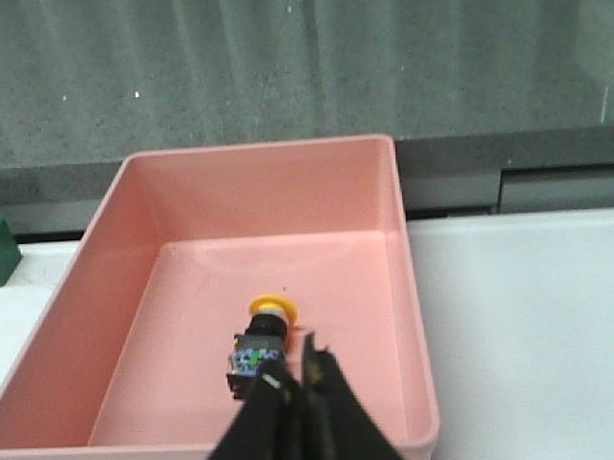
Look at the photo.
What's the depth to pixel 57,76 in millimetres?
737 mm

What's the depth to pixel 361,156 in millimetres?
551 mm

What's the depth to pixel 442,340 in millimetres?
485 mm

